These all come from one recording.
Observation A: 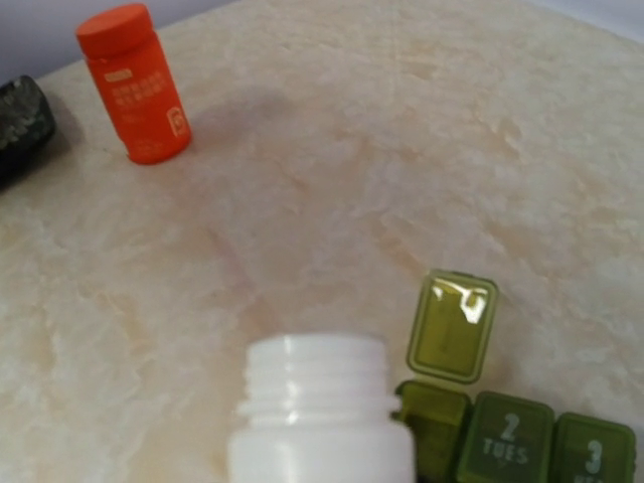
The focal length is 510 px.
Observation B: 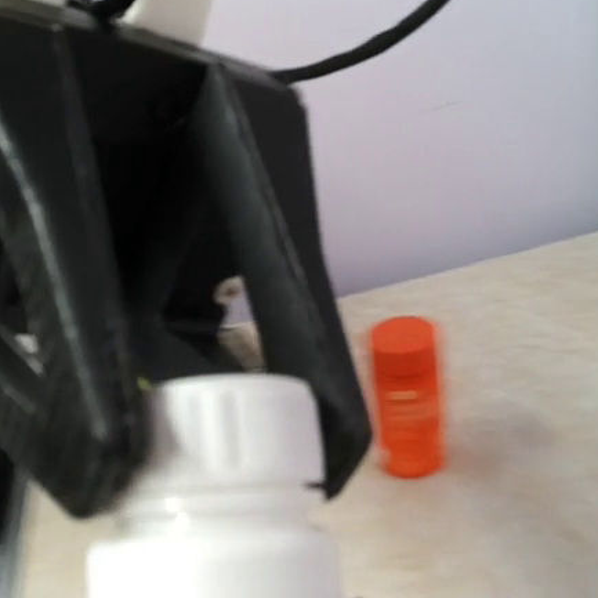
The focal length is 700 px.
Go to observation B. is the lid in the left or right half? right
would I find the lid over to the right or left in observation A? right
